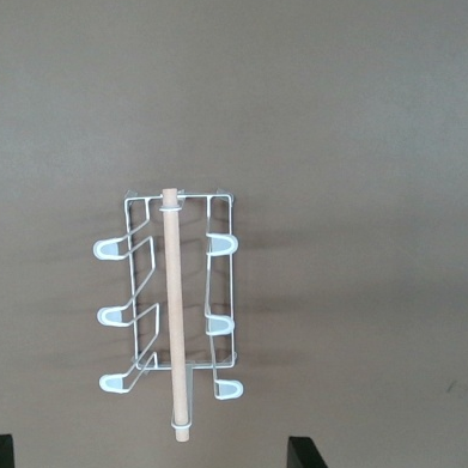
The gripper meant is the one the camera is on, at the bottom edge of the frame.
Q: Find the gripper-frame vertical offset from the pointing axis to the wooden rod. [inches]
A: up: 3.5
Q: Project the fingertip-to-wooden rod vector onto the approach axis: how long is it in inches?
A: 10.3
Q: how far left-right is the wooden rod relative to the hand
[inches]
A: right: 0.1
